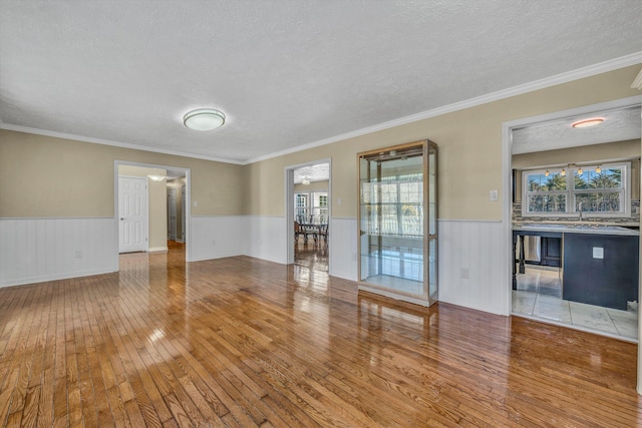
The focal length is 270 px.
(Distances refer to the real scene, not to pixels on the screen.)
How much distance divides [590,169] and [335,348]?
20.0 feet

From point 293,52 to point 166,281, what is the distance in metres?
3.97

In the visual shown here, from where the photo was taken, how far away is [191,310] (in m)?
3.08

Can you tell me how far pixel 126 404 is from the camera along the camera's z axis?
62.4 inches

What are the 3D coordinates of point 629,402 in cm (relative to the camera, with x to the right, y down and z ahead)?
(185, 113, 160)

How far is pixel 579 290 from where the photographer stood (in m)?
3.22

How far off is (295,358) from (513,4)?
2.85m

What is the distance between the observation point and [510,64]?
2.37m

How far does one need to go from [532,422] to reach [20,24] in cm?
403

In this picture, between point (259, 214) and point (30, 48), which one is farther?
point (259, 214)

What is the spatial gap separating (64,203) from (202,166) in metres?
2.49

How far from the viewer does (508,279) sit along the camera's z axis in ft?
9.45

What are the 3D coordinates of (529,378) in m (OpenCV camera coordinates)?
(1.43, 1.13, 1.83)

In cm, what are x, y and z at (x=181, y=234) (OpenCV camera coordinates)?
(-501, 72, 957)

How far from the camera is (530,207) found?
19.0 feet

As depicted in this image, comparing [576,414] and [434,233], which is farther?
[434,233]

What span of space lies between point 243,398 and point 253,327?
3.30ft

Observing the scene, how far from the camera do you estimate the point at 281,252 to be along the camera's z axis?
5809 mm

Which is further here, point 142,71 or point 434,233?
point 434,233

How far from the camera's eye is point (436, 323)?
272 centimetres

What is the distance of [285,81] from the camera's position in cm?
267

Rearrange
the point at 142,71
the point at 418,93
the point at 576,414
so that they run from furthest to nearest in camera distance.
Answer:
the point at 418,93
the point at 142,71
the point at 576,414

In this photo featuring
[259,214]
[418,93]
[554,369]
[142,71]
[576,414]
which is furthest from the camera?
[259,214]
